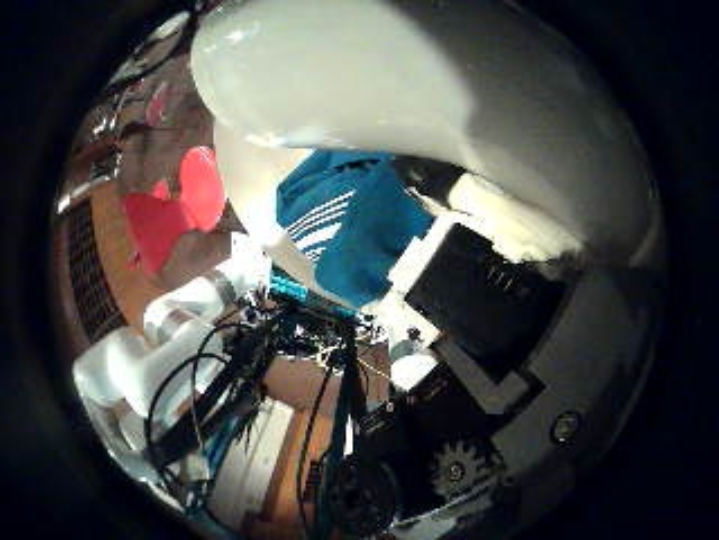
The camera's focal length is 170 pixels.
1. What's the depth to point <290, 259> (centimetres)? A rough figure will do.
34 centimetres
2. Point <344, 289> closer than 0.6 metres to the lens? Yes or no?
yes
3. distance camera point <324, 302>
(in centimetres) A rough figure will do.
47 centimetres
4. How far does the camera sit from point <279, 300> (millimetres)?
494 millimetres
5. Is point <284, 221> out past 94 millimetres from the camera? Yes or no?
yes
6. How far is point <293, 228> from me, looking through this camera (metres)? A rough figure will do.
0.21 metres
